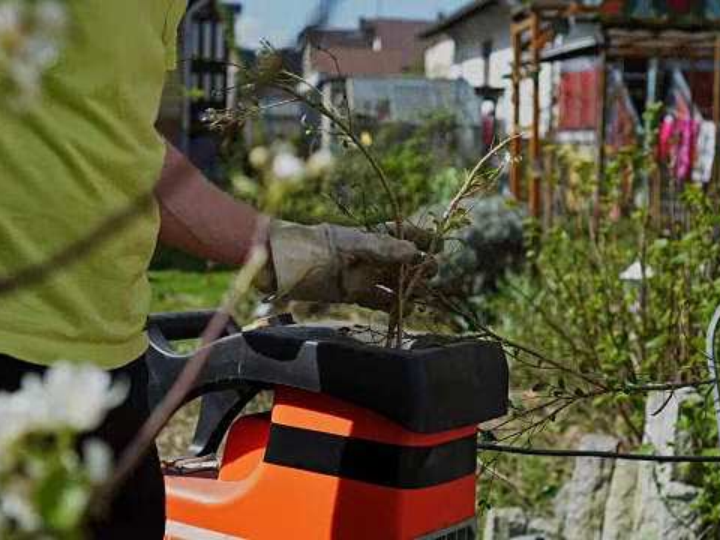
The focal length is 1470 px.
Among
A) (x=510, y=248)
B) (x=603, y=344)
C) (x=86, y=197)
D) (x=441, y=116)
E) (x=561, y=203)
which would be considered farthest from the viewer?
(x=441, y=116)

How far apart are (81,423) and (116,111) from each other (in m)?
1.17

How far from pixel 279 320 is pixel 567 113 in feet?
56.1

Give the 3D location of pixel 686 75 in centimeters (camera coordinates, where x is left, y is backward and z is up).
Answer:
(-442, -1985, 263)

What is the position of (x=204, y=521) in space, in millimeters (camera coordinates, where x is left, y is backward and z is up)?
(235, -2242, -381)

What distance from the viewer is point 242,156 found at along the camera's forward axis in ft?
36.6

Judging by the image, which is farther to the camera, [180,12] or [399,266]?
[399,266]

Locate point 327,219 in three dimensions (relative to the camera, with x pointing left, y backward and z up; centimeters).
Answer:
(6, -277, 9)

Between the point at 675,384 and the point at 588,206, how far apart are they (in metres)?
2.86

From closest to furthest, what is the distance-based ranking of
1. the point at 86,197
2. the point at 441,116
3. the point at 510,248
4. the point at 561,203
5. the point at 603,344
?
the point at 86,197 < the point at 603,344 < the point at 561,203 < the point at 510,248 < the point at 441,116

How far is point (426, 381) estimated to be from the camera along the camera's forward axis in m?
1.91

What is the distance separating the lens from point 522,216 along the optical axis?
956 centimetres

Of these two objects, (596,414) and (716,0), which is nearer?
(596,414)

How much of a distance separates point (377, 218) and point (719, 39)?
9491mm

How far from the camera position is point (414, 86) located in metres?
23.9

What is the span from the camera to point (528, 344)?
19.3 ft

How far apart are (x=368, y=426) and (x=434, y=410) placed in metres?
0.10

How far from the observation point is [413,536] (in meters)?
1.98

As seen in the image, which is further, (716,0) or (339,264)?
(716,0)

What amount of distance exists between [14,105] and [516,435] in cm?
204

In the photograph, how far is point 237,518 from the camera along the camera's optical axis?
2172 mm

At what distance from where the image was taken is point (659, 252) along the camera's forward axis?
4.39 meters

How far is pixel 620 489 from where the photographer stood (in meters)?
4.14
